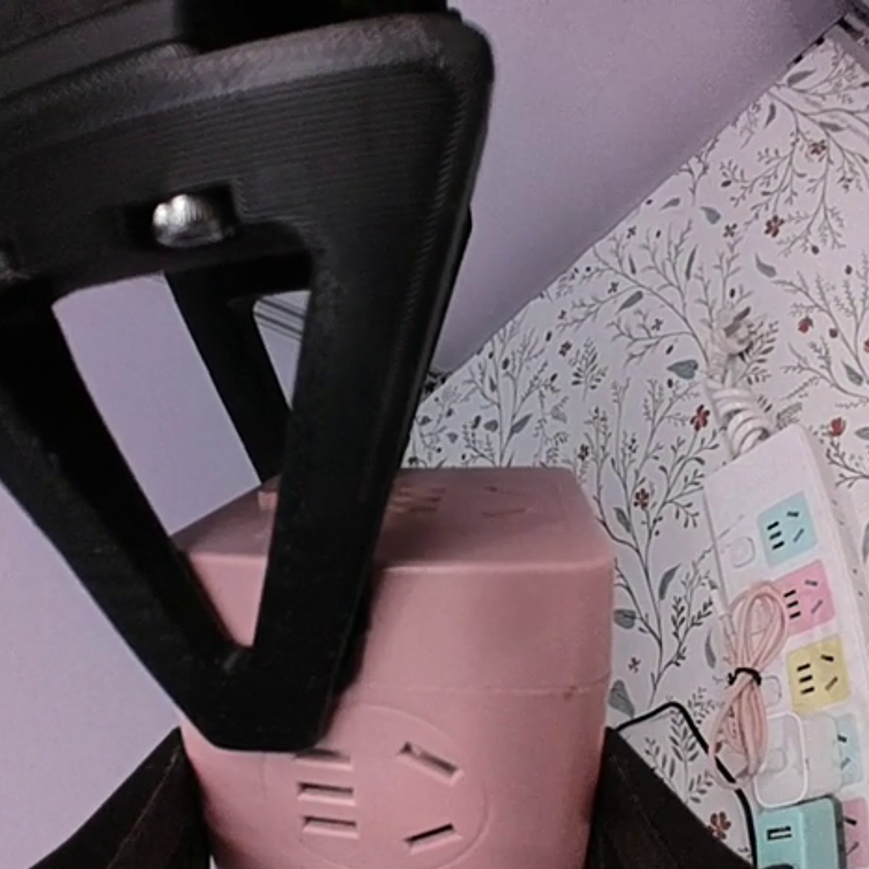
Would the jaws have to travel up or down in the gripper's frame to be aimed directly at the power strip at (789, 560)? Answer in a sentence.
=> In the gripper's own frame, pointing straight at the power strip at (789, 560) requires the gripper to move down.
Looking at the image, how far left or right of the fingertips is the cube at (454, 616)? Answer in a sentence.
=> The left/right gap between the gripper fingers and the cube at (454, 616) measures 0.3 inches right.
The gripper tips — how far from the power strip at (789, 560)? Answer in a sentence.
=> Right now, the power strip at (789, 560) is 11.6 inches from the gripper tips.
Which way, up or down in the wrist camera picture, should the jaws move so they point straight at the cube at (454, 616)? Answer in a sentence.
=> In image space, the end effector points at the cube at (454, 616) after moving up.
